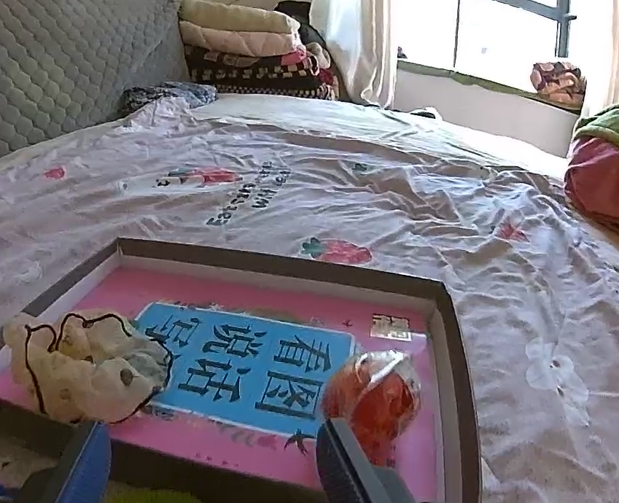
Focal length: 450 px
Looking at the spot at pixel x=416, y=224 and the red wrapped snack at pixel x=375, y=387, what sits nearer the lens is the red wrapped snack at pixel x=375, y=387.
Looking at the spot at pixel x=448, y=7 and the white cloth scrunchie at pixel x=83, y=365, what sits nearer the lens is the white cloth scrunchie at pixel x=83, y=365.
Looking at the shallow grey box at pixel x=462, y=358 and the spot at pixel x=483, y=27, what sits nearer the lens is the shallow grey box at pixel x=462, y=358.
Looking at the spot at pixel x=141, y=30 and the spot at pixel x=413, y=389, what sits nearer the lens is the spot at pixel x=413, y=389.
Looking at the spot at pixel x=93, y=359 and the spot at pixel x=232, y=355, what sits nearer the lens is the spot at pixel x=93, y=359.
The estimated distance from the shallow grey box at pixel x=462, y=358 to the white cloth scrunchie at pixel x=83, y=365 is 23.0 cm.
